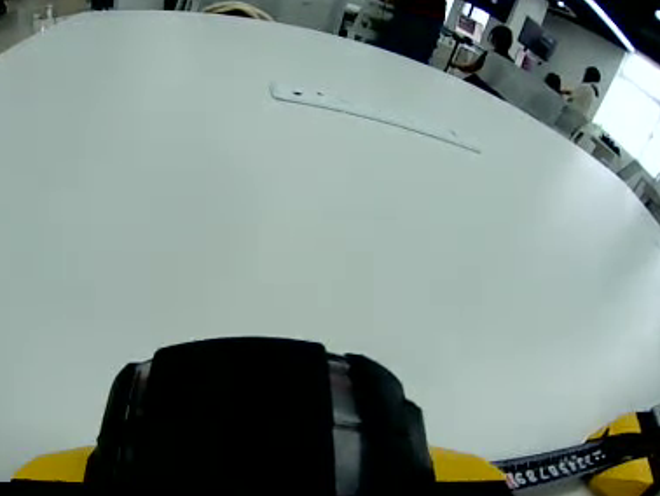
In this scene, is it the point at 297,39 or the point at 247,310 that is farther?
the point at 297,39

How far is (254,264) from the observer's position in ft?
0.641

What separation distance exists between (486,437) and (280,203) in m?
0.190

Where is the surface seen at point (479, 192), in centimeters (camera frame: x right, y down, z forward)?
(16.4, -6.2, 37.6)

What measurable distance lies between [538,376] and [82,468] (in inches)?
9.93

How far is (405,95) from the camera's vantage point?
1.888 ft

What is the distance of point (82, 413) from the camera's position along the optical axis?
108 millimetres

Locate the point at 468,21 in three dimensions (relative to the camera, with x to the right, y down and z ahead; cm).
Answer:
(142.7, -221.9, 292.2)

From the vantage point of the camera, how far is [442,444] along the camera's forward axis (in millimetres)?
153

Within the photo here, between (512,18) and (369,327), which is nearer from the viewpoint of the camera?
(369,327)

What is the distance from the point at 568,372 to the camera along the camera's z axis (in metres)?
0.222

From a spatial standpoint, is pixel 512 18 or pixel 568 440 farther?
pixel 512 18

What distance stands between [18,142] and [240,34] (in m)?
0.520

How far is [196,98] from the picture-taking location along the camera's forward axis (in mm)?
330

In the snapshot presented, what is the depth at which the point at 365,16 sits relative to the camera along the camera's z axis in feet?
8.752

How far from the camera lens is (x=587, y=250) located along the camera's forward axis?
0.412 metres

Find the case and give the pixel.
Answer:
[250,446]

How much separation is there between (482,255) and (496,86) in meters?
1.722
